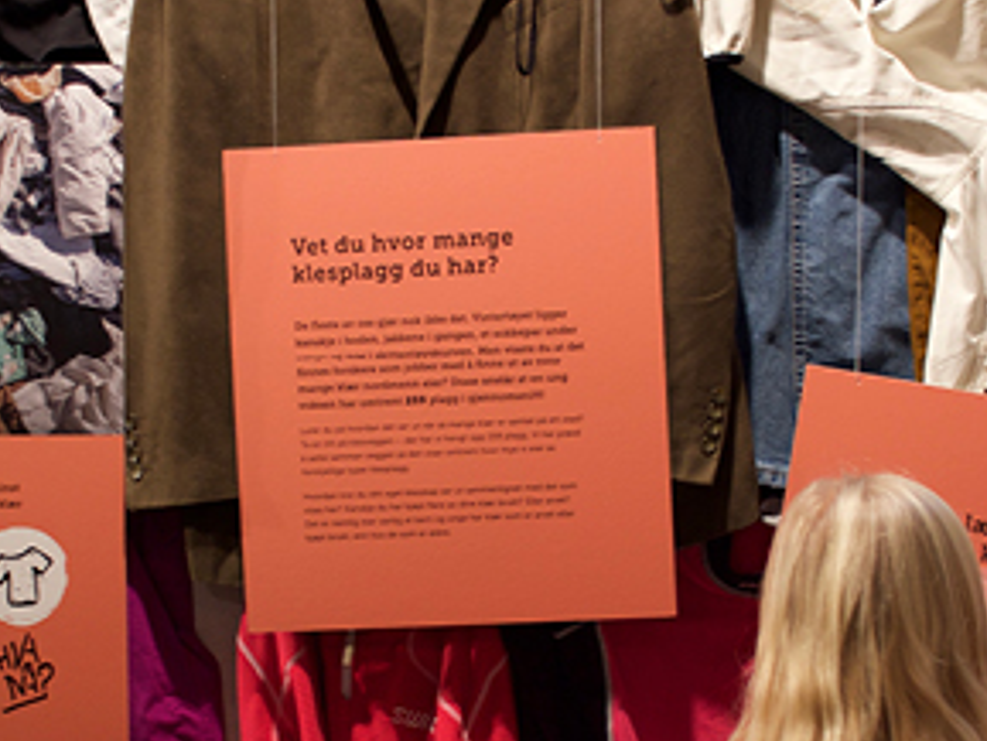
Give me the depth of the brown jacket near (x=394, y=83). Report lengths in meters. Use a full sentence. The z-distance from the camera to the brown jacket near (x=394, y=83) is 1.44 m.
Let me know the depth of the point at (x=100, y=11). Report lengths in meters. Use a full sentence. The z-distance from the camera to the point at (x=100, y=11) is 1.45 m.
At what distance from the camera does the point at (x=452, y=715) appear? Report lengths in meters. Use a full sentence. Judging by eye, the point at (x=452, y=715) is 1.47 m from the camera.
distance from camera to the point at (x=350, y=216)? Report lengths in meters. Use a full sentence. The camera sees the point at (x=350, y=216) at a depth of 1.41 m.
